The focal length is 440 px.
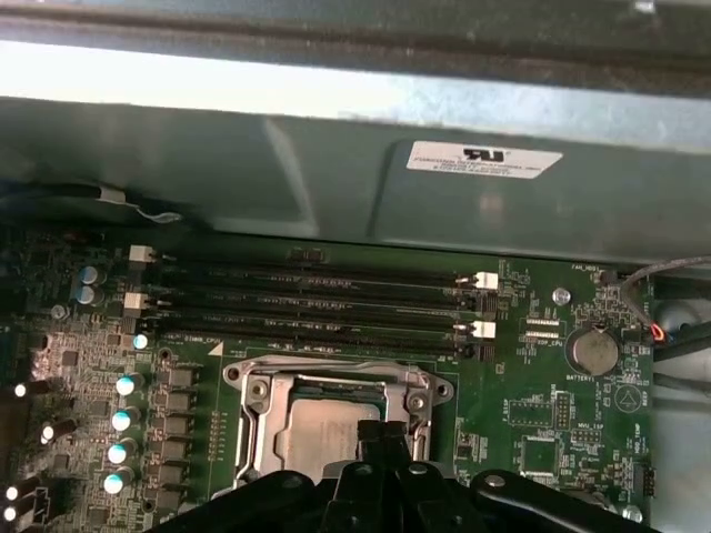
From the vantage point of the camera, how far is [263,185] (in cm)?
13.5

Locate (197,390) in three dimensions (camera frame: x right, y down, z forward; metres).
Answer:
(-0.070, 0.053, 0.197)

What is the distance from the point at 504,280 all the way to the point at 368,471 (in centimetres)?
12.2

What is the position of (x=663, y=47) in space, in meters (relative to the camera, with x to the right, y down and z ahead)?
(0.039, -0.028, 0.055)

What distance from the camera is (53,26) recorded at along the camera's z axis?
0.180 ft

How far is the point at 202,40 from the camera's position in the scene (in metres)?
0.06

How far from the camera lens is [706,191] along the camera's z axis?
0.10m

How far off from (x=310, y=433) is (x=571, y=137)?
165 millimetres

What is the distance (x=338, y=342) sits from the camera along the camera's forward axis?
0.20 m

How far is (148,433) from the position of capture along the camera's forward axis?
0.19 meters

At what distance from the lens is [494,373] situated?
199 millimetres

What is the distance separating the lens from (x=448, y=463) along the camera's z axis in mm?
195

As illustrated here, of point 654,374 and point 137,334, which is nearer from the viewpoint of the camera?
point 137,334

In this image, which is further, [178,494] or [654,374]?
[654,374]

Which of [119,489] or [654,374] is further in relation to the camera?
[654,374]

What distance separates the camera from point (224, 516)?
0.09 m

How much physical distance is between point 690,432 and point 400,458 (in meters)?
0.18

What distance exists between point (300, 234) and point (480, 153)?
0.396 feet

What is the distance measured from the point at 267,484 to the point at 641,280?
188 mm

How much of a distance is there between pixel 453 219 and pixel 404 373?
7.8 cm

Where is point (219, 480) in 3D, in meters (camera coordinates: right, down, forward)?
(-0.059, 0.092, 0.193)
